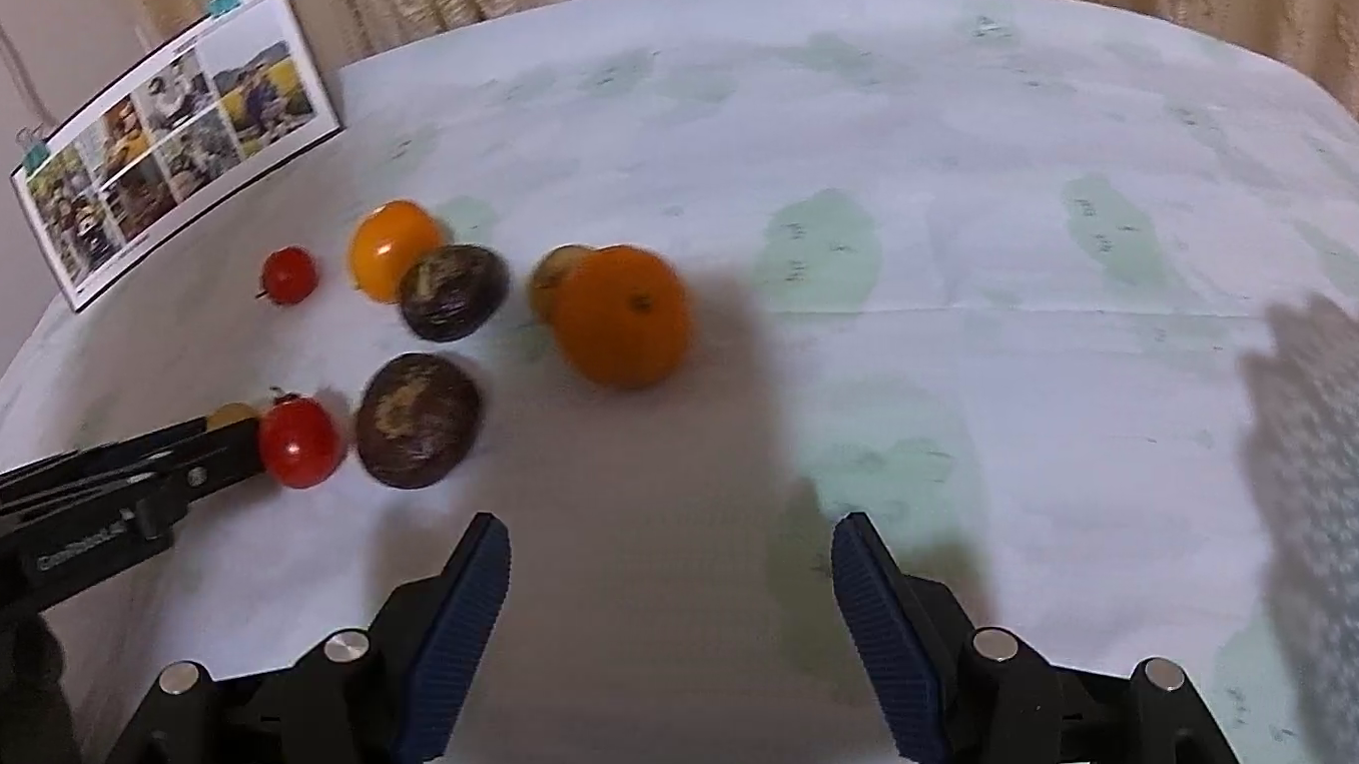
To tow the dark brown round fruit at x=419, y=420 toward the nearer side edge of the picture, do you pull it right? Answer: no
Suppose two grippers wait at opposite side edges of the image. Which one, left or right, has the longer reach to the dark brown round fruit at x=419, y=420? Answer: right
